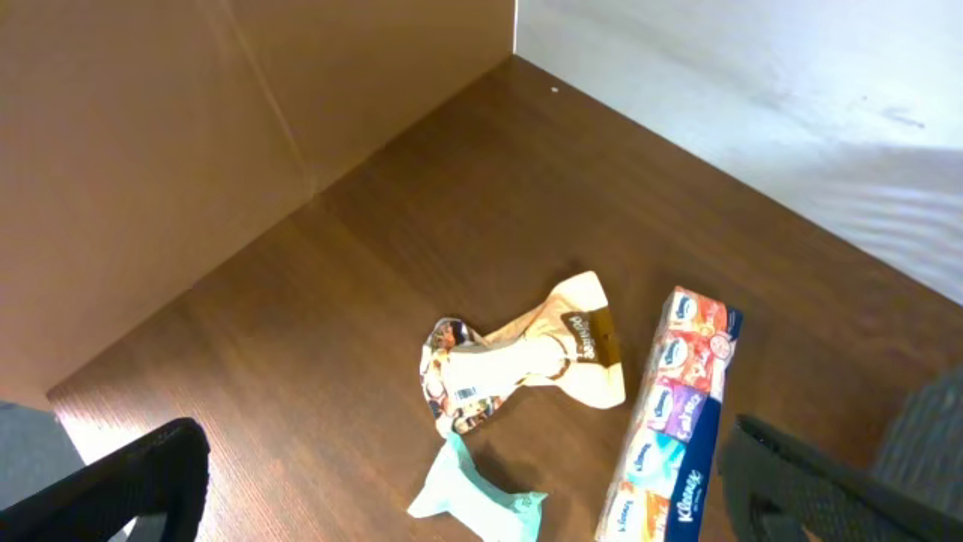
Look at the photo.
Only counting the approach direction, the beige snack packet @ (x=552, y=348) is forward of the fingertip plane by 35.9 cm.
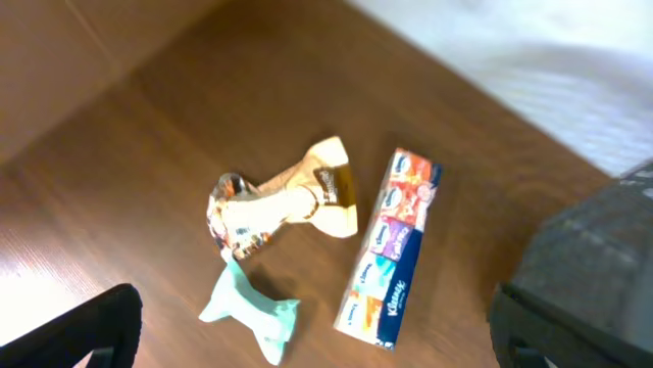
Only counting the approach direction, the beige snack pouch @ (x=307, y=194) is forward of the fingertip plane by 35.1 cm.
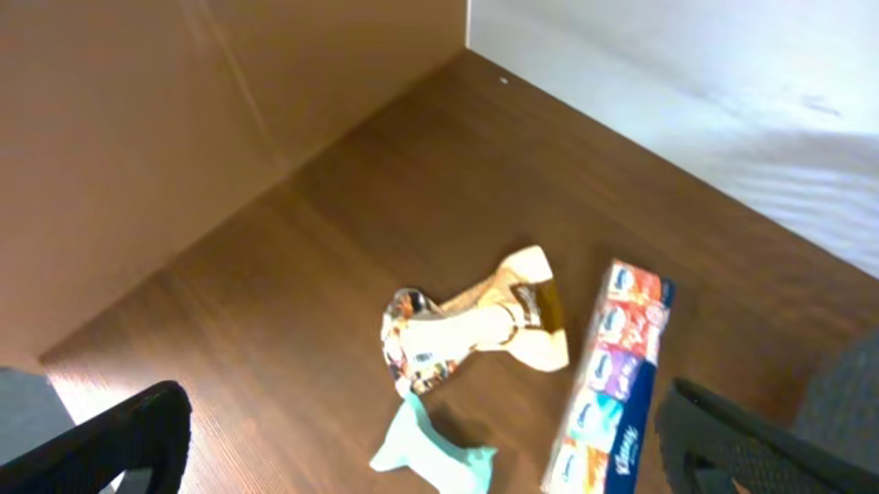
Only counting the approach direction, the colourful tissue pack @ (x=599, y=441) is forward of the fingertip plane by 23.5 cm.
